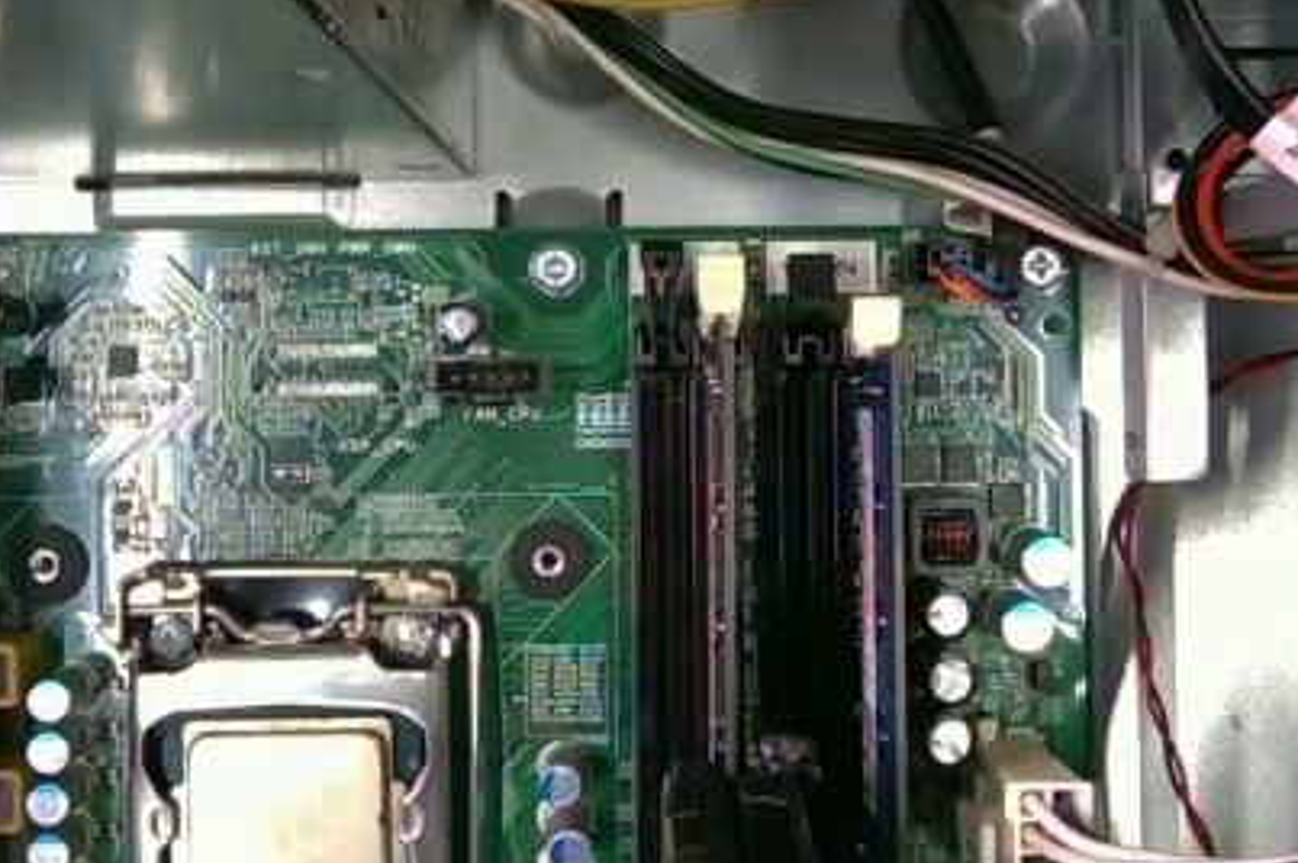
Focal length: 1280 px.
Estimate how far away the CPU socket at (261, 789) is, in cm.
18.6
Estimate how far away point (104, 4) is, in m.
0.10
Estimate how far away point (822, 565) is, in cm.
18.0
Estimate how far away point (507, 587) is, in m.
0.19
